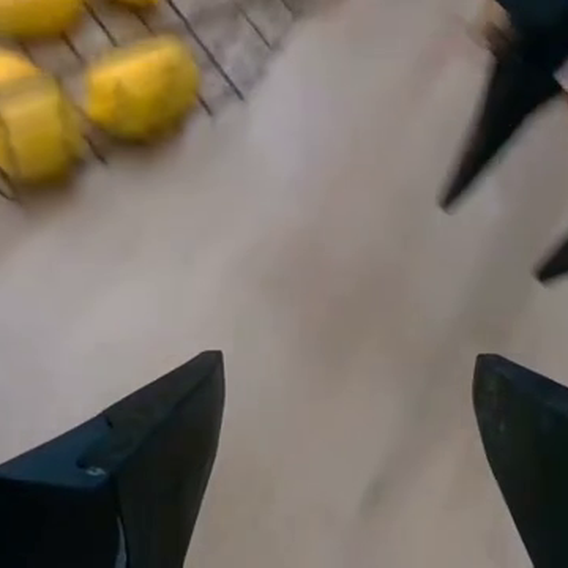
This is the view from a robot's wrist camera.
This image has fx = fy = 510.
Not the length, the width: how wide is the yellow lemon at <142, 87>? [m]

Roughly 0.067 metres.

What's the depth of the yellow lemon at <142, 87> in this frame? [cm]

The camera is 27.3 centimetres from the yellow lemon at <142, 87>.

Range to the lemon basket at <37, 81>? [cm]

The lemon basket at <37, 81> sits about 24.9 centimetres away.

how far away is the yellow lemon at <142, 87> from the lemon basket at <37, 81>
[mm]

Looks like 52 millimetres.

